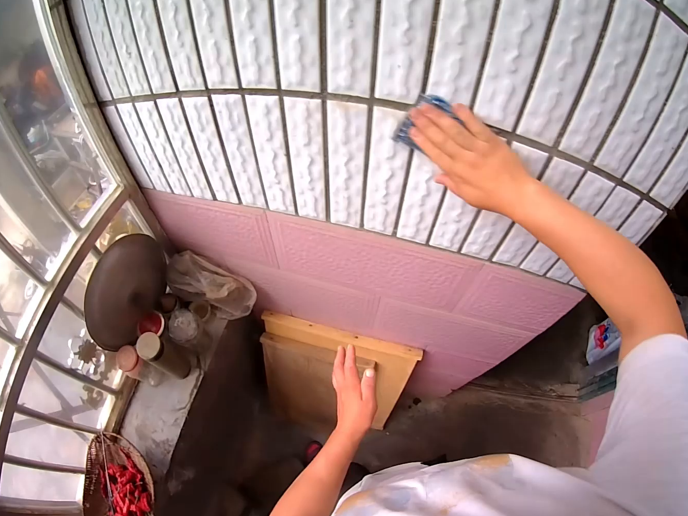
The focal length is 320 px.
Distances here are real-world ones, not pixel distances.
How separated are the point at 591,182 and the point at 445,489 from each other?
1.373 feet

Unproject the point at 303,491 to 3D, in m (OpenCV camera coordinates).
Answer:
(-0.058, 0.339, 0.366)

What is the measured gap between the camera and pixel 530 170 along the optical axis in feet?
1.112

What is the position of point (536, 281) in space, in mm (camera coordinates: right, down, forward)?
(359, 42, 511)

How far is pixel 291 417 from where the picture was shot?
3.877 feet

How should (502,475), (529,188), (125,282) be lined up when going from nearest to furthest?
(502,475) → (529,188) → (125,282)

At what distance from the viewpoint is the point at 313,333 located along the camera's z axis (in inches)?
35.17

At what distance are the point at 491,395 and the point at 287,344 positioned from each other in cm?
103.3

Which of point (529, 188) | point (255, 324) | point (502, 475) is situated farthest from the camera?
point (255, 324)

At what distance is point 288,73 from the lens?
33.2cm

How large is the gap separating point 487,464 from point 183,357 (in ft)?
2.296

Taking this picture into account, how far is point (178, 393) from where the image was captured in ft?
2.297

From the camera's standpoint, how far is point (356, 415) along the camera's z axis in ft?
1.435

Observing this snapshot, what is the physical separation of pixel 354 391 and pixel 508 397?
1244mm

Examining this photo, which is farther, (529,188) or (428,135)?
(428,135)

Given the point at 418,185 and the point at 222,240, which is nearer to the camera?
the point at 418,185

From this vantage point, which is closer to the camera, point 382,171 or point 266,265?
point 382,171

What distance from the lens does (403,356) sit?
0.856 m

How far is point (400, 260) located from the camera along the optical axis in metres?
0.579

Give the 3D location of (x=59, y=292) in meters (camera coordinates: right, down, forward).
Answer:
(-0.548, 0.063, 0.420)

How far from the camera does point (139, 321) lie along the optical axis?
662 mm

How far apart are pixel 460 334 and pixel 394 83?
641 mm

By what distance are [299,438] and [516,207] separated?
4.471 ft
